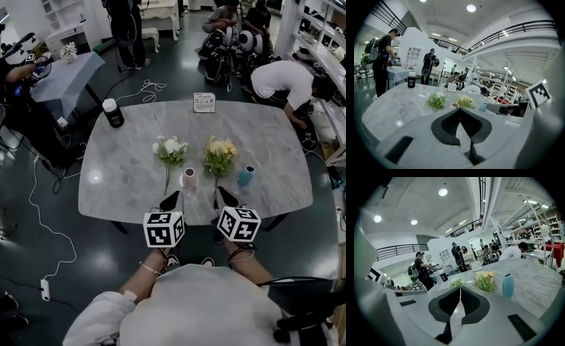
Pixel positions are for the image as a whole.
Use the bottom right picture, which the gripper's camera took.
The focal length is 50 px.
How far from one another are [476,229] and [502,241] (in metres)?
2.977

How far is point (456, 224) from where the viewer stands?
15.418 ft

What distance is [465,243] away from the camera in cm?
359.2

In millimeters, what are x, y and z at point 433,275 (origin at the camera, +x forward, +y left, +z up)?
(1420, 853, -408)

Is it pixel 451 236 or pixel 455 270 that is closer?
pixel 455 270

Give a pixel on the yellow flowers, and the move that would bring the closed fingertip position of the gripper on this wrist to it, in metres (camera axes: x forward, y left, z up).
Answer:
[484, 281], offset (0.145, -0.137, -0.052)

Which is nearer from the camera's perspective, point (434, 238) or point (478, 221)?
point (478, 221)

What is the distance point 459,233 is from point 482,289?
5440 millimetres

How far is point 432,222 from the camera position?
394.2 centimetres

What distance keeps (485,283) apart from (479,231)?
5.113 metres

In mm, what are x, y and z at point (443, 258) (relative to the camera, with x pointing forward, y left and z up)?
(3839, 1357, 277)

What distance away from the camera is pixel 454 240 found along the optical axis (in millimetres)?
3681

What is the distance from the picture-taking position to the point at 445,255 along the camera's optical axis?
3.833 m

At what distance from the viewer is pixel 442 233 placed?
524.2 cm

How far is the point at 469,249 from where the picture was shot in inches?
138.79

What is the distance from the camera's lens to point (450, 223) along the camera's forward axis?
15.393 ft

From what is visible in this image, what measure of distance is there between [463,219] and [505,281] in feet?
20.592
